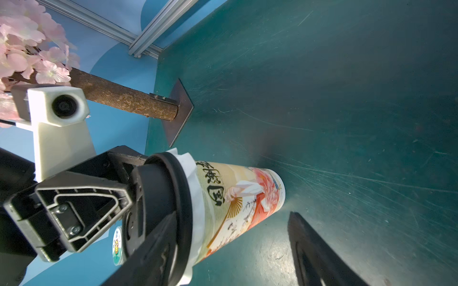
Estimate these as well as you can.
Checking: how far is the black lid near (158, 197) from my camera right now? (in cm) 10.1cm
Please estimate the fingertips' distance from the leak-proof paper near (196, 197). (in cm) 3.0cm
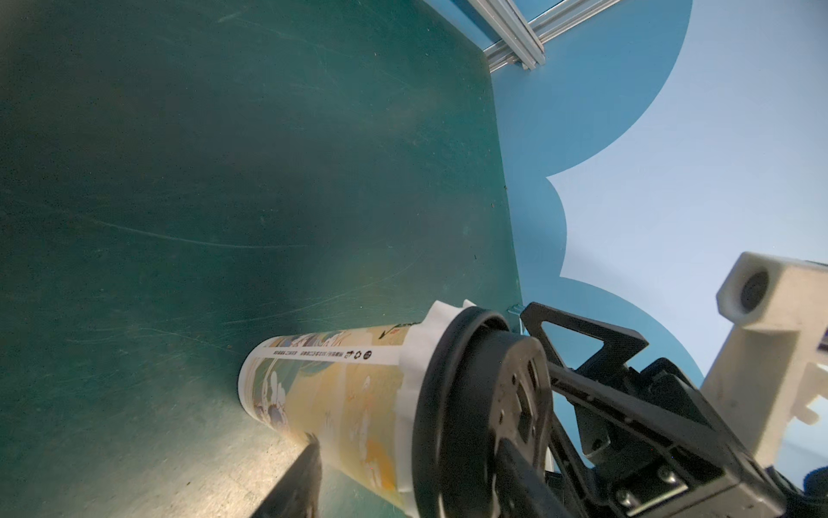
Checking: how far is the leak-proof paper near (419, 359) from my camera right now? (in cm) 10.2cm
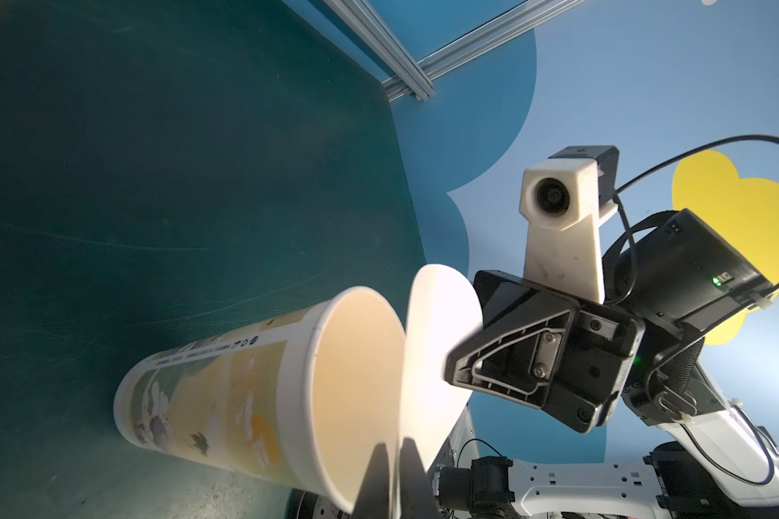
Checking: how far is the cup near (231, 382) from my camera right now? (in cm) 12.4cm
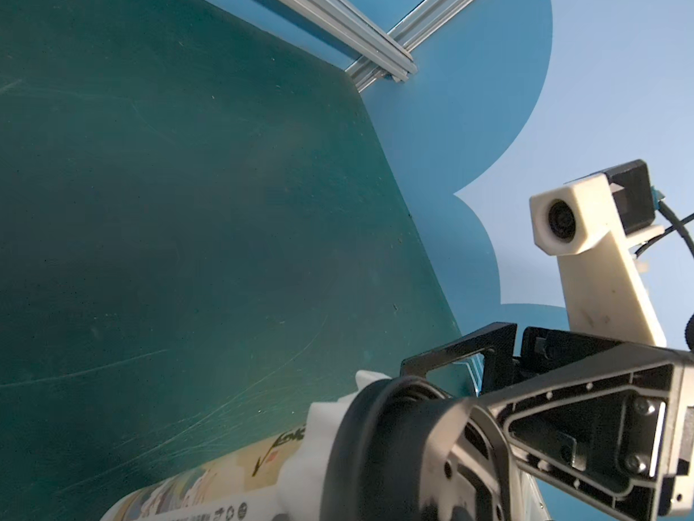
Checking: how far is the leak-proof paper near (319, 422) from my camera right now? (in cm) 10.5cm
